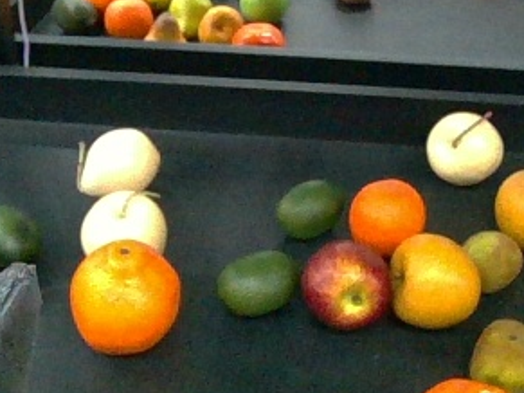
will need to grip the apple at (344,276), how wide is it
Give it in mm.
I'd estimate 79 millimeters.

